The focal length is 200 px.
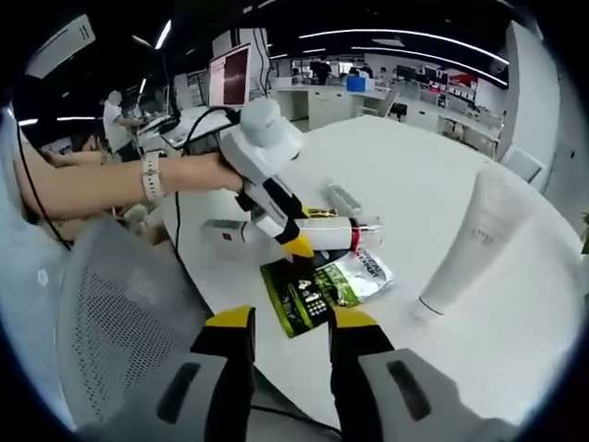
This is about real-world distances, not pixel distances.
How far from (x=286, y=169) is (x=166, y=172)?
34.2 centimetres

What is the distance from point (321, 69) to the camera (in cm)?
347.6

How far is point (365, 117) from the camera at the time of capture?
93.8 cm

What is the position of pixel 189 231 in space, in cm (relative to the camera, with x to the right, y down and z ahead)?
(-20.1, 2.1, 33.9)

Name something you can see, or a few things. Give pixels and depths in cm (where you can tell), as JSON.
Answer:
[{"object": "small white box", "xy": [221, 230], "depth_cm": 30.7}, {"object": "mesh chair", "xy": [109, 333]}, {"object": "green-and-silver sachet", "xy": [323, 284], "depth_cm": 23.6}]

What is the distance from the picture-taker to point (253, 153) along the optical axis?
175 millimetres

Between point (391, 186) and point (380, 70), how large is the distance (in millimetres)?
5162

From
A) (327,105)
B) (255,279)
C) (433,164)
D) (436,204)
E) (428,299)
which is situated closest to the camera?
(428,299)

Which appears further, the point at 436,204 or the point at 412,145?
the point at 412,145

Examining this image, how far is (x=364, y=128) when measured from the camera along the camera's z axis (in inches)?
29.39

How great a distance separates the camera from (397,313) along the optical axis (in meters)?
0.196

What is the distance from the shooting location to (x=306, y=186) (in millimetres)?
419

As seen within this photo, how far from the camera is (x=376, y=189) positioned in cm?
39.1

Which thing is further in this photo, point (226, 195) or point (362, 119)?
point (362, 119)

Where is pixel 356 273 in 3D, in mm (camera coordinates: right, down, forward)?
(81, 69, 243)

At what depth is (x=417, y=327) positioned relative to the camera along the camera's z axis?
0.175m

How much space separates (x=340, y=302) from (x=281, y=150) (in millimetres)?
181

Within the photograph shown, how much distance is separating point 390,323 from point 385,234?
14.9cm
